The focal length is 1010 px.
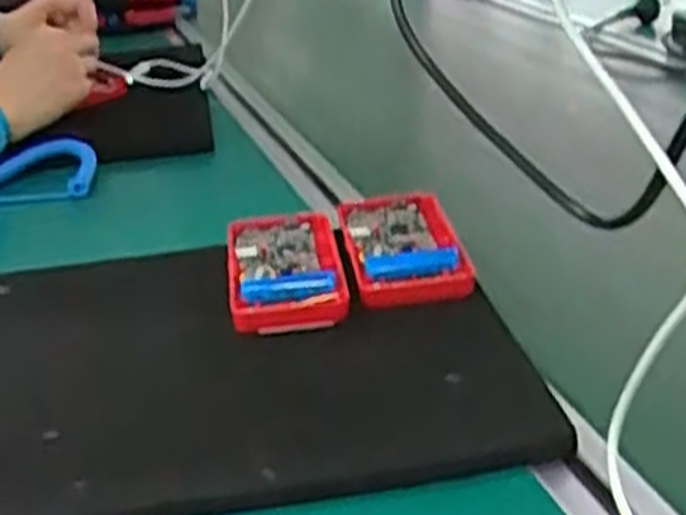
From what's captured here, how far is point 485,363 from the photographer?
47.7 cm

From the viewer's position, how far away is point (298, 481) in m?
0.407

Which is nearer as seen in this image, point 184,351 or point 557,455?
point 557,455

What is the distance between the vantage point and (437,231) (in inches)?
23.69

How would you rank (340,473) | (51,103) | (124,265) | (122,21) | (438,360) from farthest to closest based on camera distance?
(122,21) → (51,103) → (124,265) → (438,360) → (340,473)

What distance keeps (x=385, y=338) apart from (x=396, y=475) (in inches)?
4.57

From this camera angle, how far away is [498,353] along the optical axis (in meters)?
0.479

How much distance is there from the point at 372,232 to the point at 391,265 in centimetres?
6.6

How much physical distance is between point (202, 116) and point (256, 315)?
18.24 inches

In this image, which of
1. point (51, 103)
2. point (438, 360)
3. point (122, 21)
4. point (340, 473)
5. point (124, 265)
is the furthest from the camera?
point (122, 21)

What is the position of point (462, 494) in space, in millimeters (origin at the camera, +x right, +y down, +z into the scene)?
(49, 98, 419)

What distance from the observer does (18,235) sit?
0.770 meters

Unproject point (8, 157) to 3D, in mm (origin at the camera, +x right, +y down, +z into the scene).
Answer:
(-260, -78, 770)

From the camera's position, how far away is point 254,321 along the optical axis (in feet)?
1.728

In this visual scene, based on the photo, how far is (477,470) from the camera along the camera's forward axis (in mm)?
419

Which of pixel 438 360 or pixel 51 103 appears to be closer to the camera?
pixel 438 360

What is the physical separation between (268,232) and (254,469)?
23.2 centimetres

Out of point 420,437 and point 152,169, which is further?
point 152,169

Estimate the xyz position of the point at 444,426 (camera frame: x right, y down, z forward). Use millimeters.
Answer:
(44, 73, 439)

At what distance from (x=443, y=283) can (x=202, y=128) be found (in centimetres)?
48.9

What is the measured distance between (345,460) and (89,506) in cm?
10.4

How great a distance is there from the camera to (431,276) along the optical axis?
54.7 centimetres

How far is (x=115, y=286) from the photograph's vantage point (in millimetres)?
600
